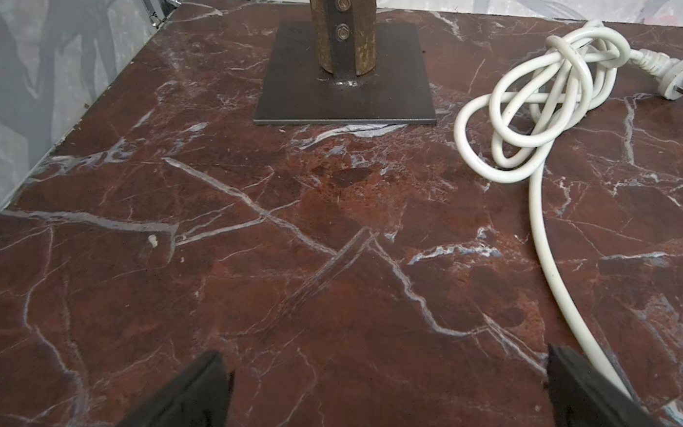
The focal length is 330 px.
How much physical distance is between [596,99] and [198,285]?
321 mm

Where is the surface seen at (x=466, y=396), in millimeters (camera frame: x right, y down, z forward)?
(59, 78, 151)

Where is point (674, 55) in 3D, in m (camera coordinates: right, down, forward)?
(0.345, -0.152, 0.281)

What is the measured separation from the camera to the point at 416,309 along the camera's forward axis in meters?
0.173

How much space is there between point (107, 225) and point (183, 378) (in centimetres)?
16.3

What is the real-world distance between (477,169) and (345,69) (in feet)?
0.464

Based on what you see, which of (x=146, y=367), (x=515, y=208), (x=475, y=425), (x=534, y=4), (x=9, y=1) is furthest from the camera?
(x=534, y=4)

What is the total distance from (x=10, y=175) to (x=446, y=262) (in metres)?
0.343

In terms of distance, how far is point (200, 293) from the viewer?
188 millimetres

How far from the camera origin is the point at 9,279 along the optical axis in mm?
201

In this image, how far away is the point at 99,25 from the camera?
1.163 feet

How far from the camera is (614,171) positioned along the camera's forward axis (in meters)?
0.211

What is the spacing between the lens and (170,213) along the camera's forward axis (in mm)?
217

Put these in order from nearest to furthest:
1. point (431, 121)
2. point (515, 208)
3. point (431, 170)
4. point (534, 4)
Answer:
1. point (515, 208)
2. point (431, 170)
3. point (431, 121)
4. point (534, 4)

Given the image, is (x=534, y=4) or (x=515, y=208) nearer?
(x=515, y=208)

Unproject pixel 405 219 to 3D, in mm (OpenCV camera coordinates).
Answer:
(42, 3, 203)

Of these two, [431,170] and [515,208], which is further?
[431,170]

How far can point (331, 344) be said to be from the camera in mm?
169

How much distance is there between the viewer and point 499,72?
27.8 centimetres

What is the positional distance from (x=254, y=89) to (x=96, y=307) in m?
0.175

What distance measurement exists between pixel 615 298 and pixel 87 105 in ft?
1.528

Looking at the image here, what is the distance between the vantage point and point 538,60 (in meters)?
0.207
